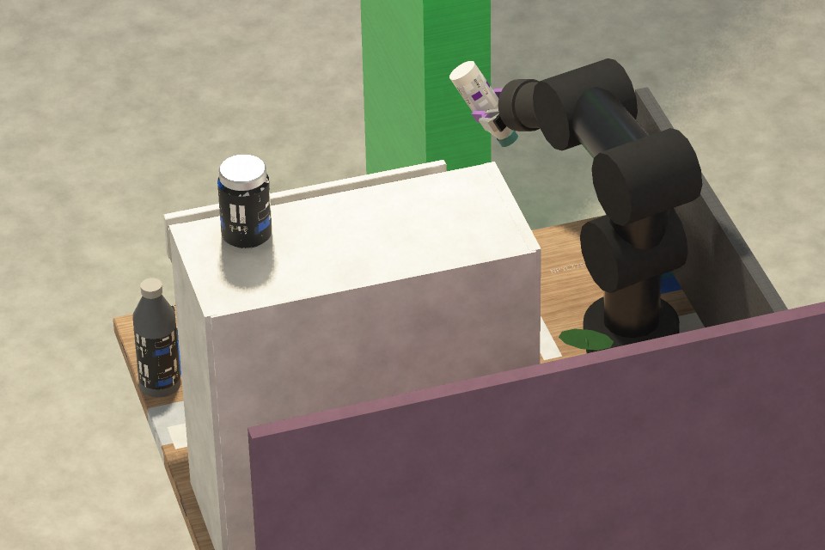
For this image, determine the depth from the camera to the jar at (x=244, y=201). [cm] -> 409 cm
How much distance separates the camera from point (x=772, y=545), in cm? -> 408 cm
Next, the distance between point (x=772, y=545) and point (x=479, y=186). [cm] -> 60 cm
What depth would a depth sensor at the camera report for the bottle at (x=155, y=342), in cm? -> 454 cm
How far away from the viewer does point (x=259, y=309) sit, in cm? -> 405 cm
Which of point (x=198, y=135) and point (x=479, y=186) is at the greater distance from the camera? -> point (x=198, y=135)
